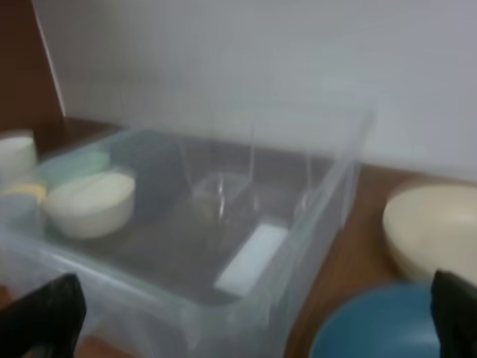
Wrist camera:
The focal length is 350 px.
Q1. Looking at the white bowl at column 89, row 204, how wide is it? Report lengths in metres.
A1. 0.092

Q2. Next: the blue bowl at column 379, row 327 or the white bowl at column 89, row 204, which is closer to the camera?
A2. blue bowl

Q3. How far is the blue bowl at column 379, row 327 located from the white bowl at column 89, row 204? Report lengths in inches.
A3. 12.2

